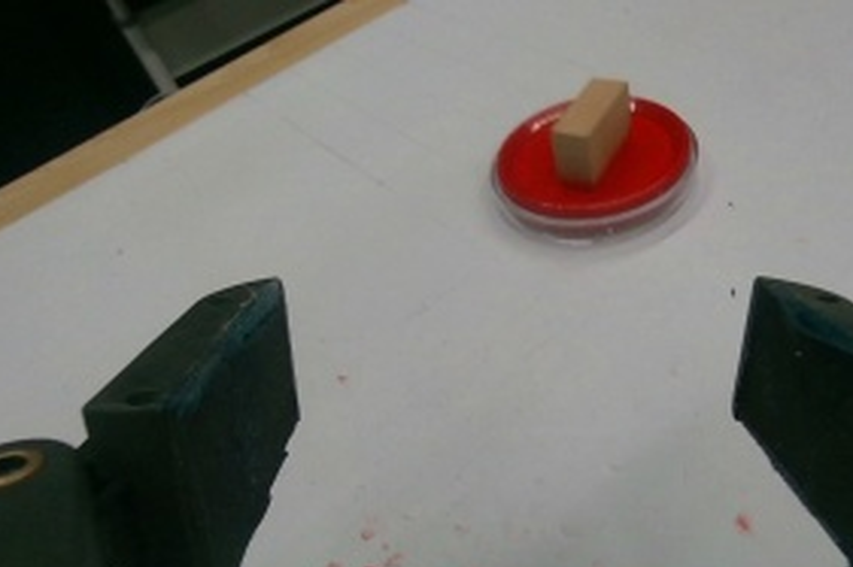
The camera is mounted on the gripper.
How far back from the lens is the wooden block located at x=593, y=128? Around 228 millimetres
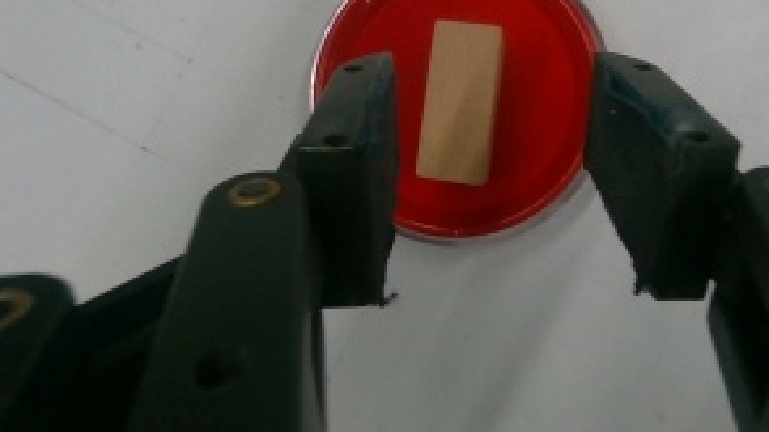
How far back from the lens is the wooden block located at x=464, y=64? Around 126 millimetres
